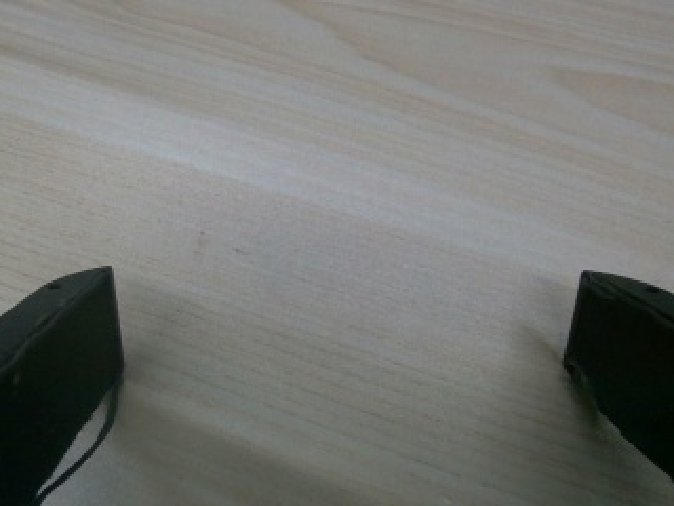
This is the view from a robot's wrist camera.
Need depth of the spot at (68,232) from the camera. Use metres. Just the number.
0.110
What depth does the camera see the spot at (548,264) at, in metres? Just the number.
0.116
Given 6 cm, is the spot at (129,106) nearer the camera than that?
Nope
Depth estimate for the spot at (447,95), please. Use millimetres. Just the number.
138
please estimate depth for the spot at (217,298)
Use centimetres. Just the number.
10.5
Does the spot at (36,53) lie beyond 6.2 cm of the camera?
Yep
